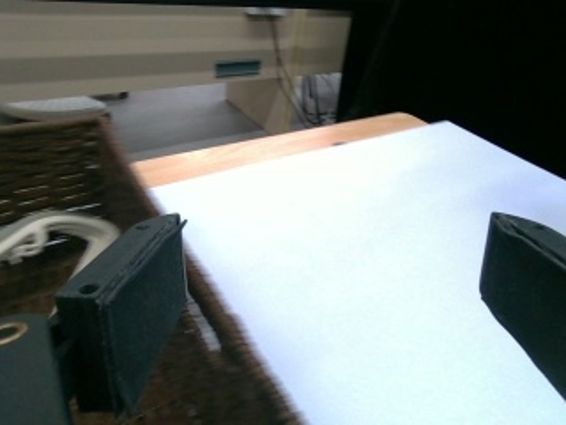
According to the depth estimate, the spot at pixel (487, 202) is 50.5 cm from the camera.
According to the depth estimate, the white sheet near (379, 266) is 38.0 cm from the camera.
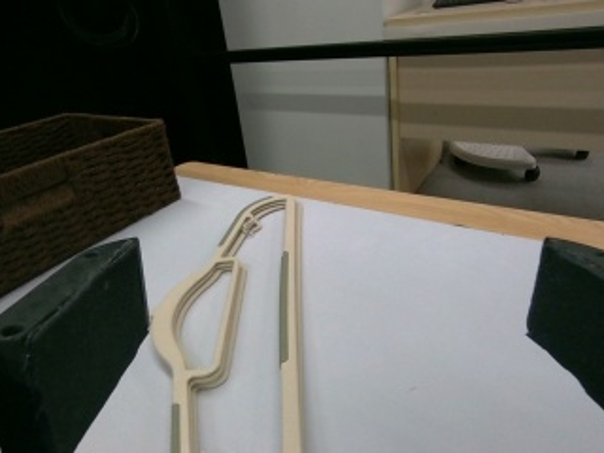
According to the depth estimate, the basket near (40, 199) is 45.2 cm from the camera.
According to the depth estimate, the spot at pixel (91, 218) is 50.5 cm from the camera.
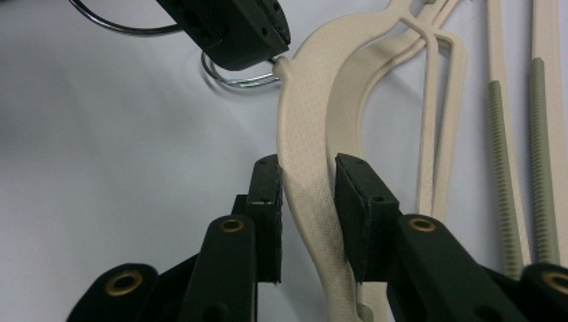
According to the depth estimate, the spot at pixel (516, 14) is 21.3 cm from the camera.
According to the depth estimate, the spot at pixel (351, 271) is 8.5 cm from the camera.
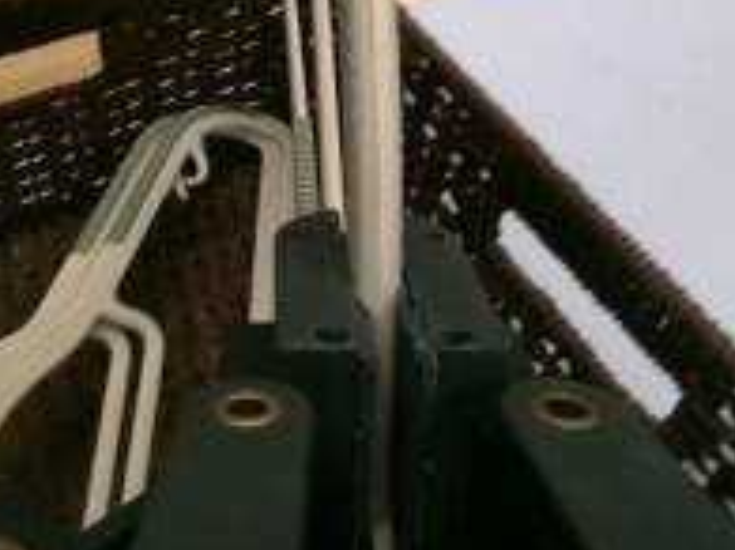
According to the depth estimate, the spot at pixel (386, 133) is 8.9 cm from the camera.
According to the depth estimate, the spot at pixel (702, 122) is 45.1 cm from the camera.
